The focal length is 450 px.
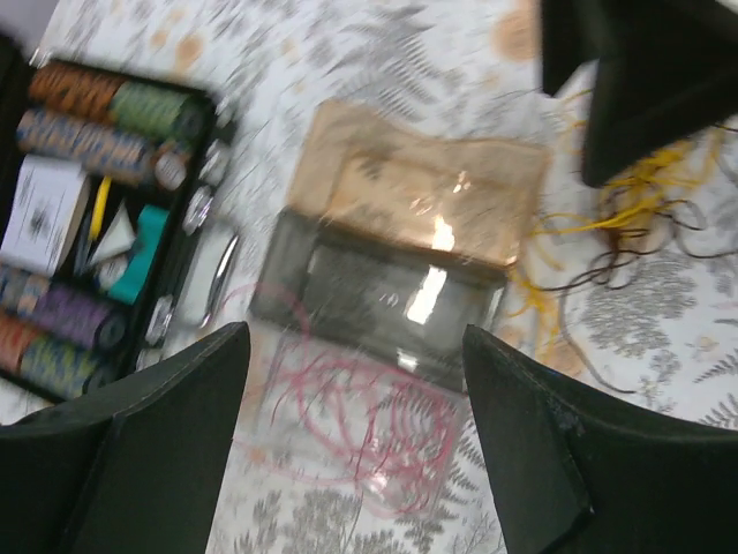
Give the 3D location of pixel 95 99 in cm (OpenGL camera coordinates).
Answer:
(-22.9, 15.7, -38.7)

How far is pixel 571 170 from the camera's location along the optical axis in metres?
0.335

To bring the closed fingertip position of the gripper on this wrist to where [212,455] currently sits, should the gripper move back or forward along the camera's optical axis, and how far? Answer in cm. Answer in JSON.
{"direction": "back", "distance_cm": 3.4}

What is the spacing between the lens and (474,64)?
36.0cm

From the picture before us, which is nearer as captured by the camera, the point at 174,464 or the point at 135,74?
the point at 174,464

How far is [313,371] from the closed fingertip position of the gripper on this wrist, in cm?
22.4

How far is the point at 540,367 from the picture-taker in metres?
0.105

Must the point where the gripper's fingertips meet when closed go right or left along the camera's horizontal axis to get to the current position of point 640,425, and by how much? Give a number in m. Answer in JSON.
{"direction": "right", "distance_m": 0.045}

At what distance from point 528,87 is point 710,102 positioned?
0.680 ft

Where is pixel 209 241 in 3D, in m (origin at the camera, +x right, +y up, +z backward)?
(-0.132, 0.035, -0.396)

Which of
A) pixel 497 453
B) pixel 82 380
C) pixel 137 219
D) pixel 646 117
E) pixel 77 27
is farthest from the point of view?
pixel 77 27

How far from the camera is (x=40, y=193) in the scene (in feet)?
1.345

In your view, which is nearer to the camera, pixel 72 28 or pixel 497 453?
pixel 497 453

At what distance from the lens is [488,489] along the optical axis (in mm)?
325

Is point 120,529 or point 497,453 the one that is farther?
point 497,453

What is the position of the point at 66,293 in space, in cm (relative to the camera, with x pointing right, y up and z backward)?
(-25.0, -1.1, -38.1)

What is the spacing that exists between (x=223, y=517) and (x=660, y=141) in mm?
390

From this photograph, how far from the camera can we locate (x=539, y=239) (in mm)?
336

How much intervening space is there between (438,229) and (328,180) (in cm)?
9.9

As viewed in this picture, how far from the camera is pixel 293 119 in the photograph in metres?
0.392

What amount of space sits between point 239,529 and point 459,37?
0.438 meters

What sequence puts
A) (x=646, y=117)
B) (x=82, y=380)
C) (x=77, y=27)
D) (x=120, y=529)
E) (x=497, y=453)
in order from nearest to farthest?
(x=120, y=529), (x=497, y=453), (x=646, y=117), (x=82, y=380), (x=77, y=27)

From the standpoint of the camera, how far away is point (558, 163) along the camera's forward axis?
0.337 metres

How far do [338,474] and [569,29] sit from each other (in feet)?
1.068

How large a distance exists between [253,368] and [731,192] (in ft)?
1.238

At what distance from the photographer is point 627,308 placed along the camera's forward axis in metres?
0.317

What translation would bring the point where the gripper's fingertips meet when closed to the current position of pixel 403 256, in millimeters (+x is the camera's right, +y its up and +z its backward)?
(35, 37, -206)
